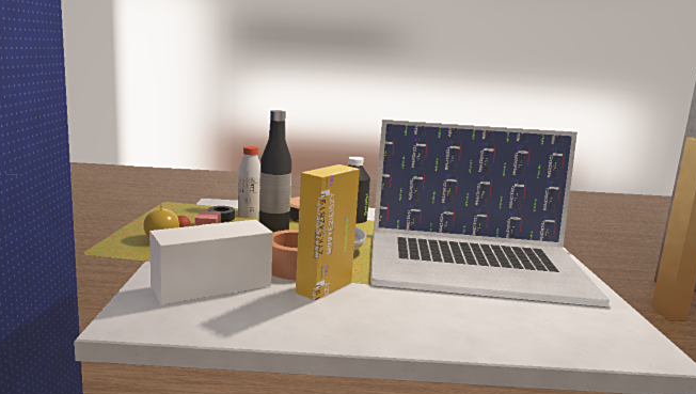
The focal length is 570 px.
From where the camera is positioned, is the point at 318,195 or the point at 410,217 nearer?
the point at 318,195

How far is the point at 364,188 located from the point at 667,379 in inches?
24.77

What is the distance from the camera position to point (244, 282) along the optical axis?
81.8 centimetres

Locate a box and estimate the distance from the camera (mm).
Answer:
(209, 259), 780 mm

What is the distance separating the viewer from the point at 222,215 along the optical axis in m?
1.120

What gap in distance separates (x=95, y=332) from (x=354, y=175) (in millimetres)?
400

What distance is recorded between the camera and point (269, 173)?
1.049 meters

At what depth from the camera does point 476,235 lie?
1.082 m

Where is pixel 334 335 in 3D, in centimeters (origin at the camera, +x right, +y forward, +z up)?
(-1.7, 71.5, -17.5)

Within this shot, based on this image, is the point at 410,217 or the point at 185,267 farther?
the point at 410,217

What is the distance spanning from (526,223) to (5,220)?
96.9cm

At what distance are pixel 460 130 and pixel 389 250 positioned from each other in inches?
10.32

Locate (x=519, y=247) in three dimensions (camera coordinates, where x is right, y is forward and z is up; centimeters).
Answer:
(31.5, 105.7, -9.2)

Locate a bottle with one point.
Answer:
[249, 184]

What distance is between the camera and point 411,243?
3.392ft

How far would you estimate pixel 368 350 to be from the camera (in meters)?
0.686

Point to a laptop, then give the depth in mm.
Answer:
(476,213), 1076 mm

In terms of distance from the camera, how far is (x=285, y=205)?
107.4cm

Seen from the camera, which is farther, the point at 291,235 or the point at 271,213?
the point at 271,213

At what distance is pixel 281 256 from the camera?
0.867 metres
